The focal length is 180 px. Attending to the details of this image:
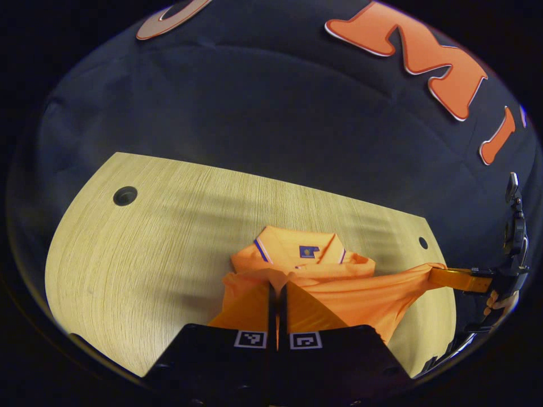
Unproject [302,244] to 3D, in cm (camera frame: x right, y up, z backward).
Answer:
(5.8, -8.8, -32.9)

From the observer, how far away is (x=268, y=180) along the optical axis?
0.45m

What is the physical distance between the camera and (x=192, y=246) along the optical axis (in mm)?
275

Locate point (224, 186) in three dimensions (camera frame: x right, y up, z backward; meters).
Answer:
(-0.105, 0.044, -0.395)

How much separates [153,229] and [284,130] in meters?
0.32

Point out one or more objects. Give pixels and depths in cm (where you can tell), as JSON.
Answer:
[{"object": "shirt", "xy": [347, 294]}, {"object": "desk", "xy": [143, 255], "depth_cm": 23.2}]

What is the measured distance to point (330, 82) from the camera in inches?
8.81

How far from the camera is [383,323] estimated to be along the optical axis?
0.18 m

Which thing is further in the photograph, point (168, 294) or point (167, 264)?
point (167, 264)

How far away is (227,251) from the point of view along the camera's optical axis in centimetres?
28.6

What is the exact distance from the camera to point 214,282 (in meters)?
0.24

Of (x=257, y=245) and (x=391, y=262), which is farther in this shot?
(x=391, y=262)

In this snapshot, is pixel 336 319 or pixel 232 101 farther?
pixel 232 101

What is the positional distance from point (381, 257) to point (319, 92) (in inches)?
16.38

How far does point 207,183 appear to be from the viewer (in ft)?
1.27

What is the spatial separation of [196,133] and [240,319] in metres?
0.37

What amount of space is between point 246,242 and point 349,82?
1.202 ft

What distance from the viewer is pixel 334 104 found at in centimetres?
25.8
